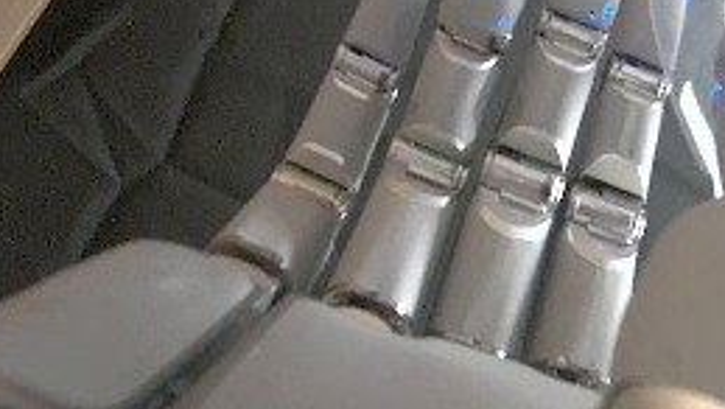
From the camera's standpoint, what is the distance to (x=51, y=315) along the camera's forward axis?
7.3 centimetres

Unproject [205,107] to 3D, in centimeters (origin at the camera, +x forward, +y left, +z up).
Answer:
(51.1, 10.9, 6.7)

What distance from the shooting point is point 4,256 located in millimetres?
520

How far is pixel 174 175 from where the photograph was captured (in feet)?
1.70

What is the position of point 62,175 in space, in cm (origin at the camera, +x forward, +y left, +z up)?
(51.3, 20.1, 2.0)

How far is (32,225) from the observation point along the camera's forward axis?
0.52 m

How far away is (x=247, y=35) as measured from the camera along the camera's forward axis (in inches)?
19.88

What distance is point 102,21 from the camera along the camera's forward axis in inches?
19.65

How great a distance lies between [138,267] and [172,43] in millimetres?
450

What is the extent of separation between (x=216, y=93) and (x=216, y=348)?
45.3cm

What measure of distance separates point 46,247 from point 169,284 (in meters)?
0.48

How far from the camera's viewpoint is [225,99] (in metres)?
0.51

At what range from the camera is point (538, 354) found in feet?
0.36

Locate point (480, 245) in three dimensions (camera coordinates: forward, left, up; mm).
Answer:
(117, -23, -7)

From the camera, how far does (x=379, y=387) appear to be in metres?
0.07

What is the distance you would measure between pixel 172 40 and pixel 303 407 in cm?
47.1
